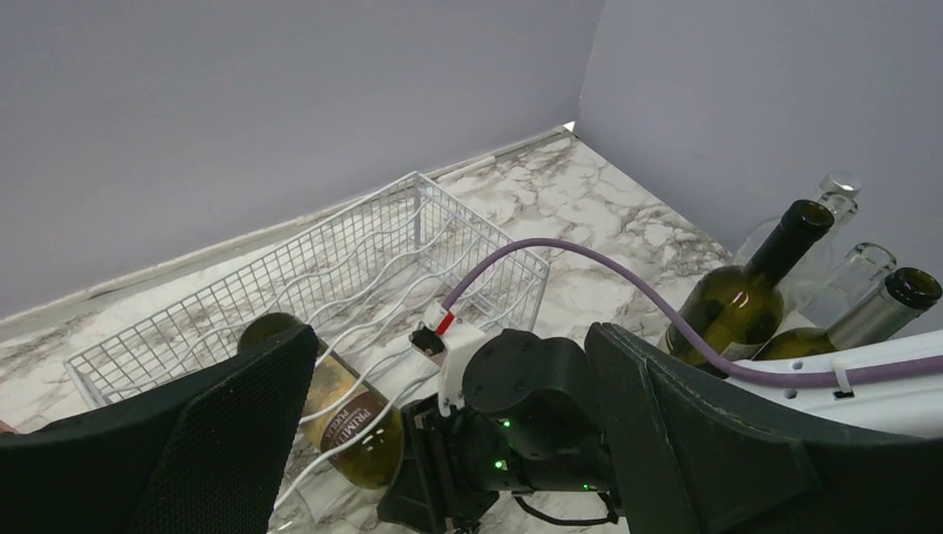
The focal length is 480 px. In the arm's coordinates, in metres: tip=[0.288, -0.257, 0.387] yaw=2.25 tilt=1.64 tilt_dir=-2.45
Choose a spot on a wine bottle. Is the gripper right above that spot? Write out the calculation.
Wine bottle: pixel (869, 261)
Going straight down, the gripper lands: below the image
Offset right in the image ≈ 0.323 m
Offset up in the image ≈ 0.169 m
Image right, in the arm's axes = (cos(yaw), sin(yaw)) = (cos(2.25), sin(2.25)) = (-0.628, 0.778)
Image up, in the arm's axes = (-sin(yaw), cos(yaw)) = (-0.778, -0.628)
Move = offset right × image right + offset up × image up = 0.323 × (-0.628, 0.778) + 0.169 × (-0.778, -0.628) = (-0.334, 0.145) m
New position = tip + move = (0.288, -0.257) + (-0.334, 0.145) = (-0.046, -0.112) m
Distance to move = √((-0.334)² + 0.145²) = 0.364 m
Lined up (within 0.02 m)? 0.364 ≥ 0.02, so no
